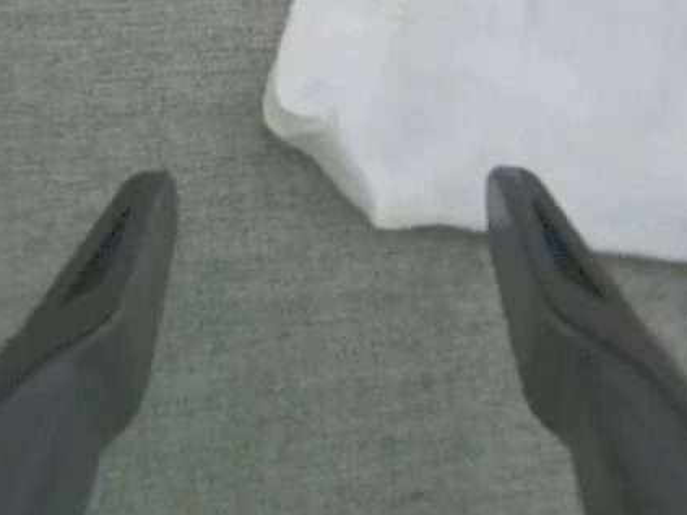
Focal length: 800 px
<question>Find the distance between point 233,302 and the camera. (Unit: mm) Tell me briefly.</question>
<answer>Estimated at 120 millimeters.</answer>
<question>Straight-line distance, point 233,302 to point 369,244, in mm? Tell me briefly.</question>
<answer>Estimated: 23 millimeters.</answer>
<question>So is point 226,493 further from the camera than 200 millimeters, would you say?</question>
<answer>no</answer>
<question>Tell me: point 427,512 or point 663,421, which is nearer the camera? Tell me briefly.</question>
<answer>Point 663,421, by the look of it.</answer>
